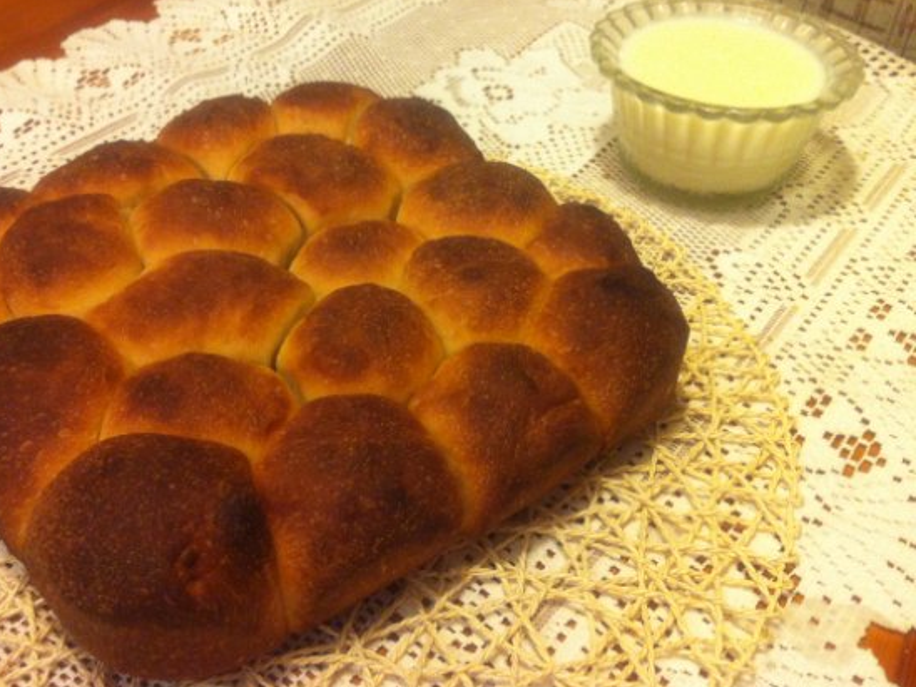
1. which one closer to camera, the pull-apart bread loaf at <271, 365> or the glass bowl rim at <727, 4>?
pull-apart bread loaf
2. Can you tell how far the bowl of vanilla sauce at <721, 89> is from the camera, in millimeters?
642
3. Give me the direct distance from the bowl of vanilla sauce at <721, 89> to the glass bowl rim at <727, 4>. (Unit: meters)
0.067
